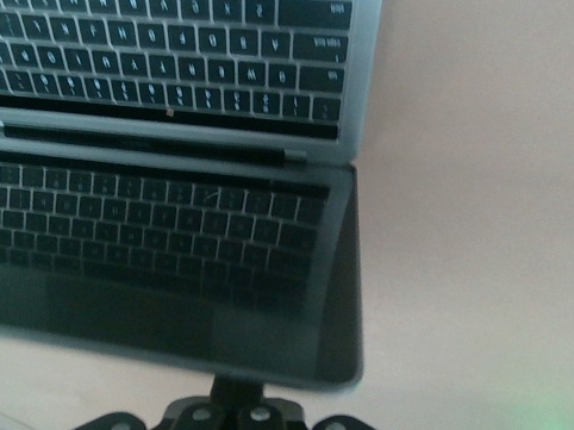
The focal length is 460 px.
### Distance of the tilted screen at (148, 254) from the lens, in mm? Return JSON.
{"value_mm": 211}

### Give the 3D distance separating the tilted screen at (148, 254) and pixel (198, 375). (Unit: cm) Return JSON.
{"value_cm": 31.8}

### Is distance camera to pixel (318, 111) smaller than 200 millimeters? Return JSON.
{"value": false}

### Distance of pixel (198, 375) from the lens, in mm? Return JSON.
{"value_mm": 488}

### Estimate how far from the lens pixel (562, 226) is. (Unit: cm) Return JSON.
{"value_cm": 32.1}

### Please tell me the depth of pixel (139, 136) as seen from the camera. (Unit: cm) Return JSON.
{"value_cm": 31.5}

